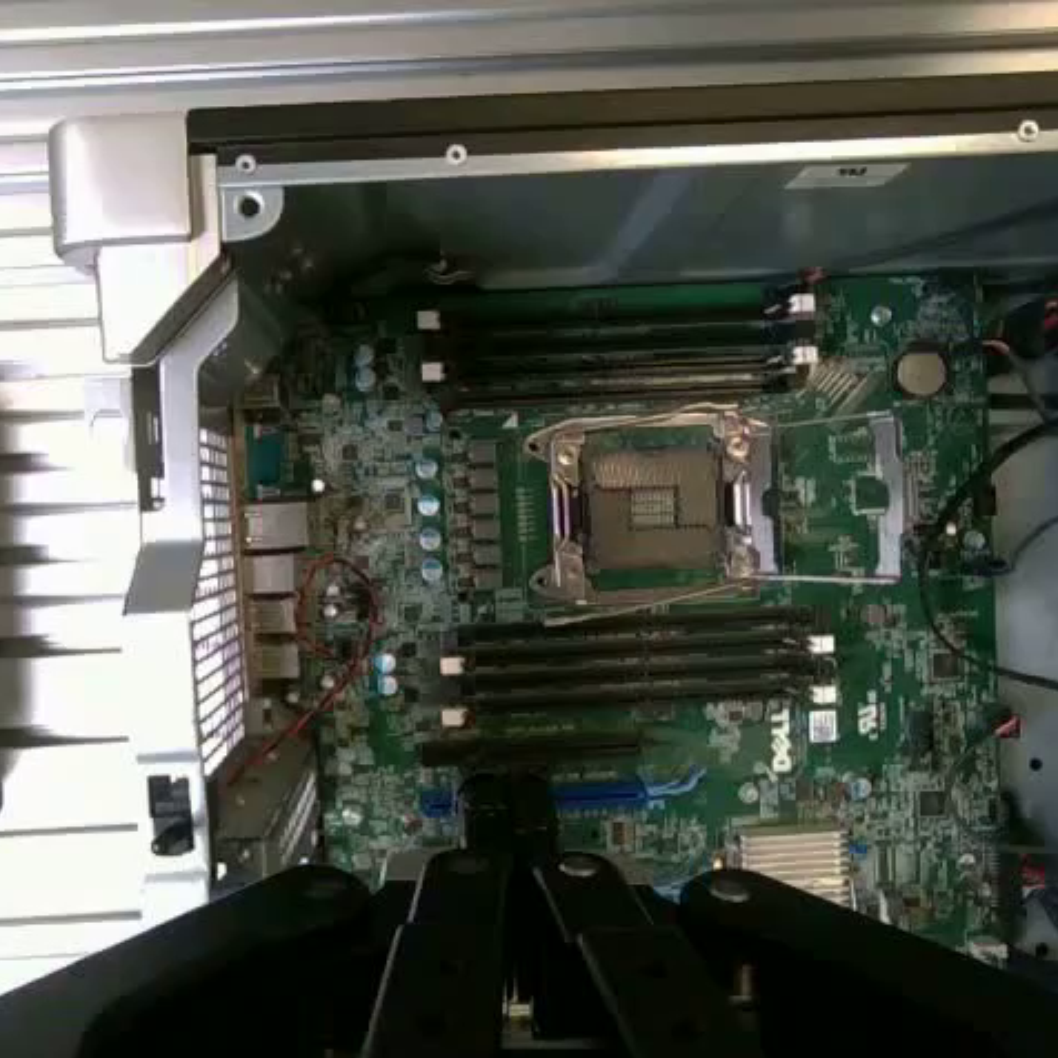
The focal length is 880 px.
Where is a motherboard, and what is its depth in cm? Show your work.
Position in the image: (585, 534)
Edges: (608, 289), (627, 862)
Span in the image = sqrt((627 - 608)**2 + (862 - 289)**2) = 573 px
Real span ~ 23.6 cm
Distance from the camera = focal length * real span / span in the image = 880 * 23.6 / 573 = 36.2 cm
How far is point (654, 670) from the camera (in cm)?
35.7
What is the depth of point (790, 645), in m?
0.355
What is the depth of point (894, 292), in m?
0.357
